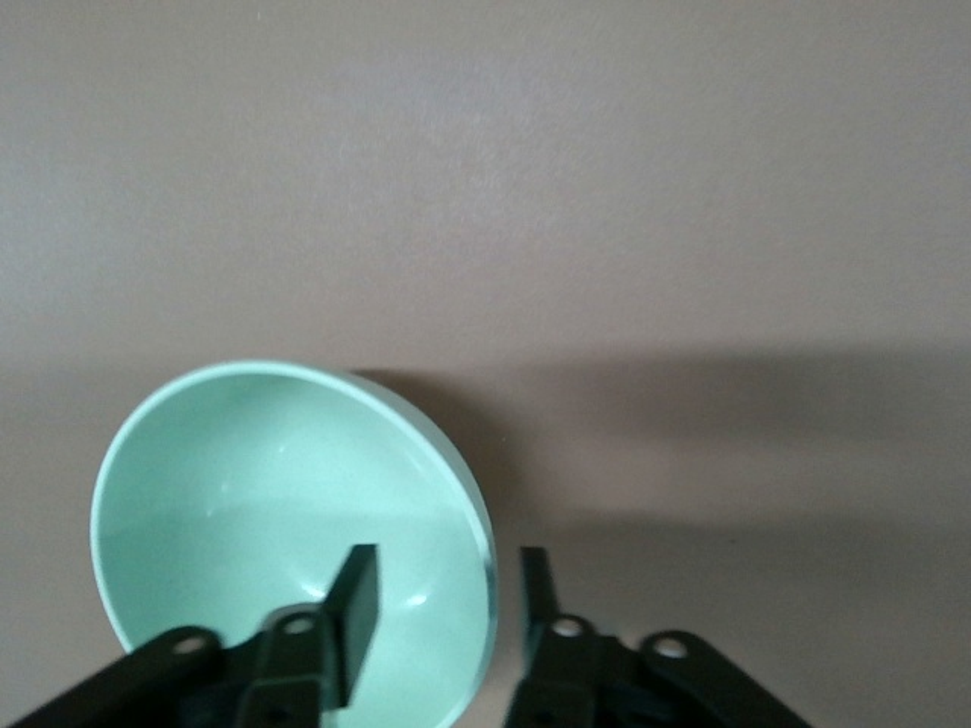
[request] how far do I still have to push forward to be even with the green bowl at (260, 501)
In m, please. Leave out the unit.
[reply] 0.052
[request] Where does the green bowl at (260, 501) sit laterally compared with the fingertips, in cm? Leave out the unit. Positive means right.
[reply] -7.2
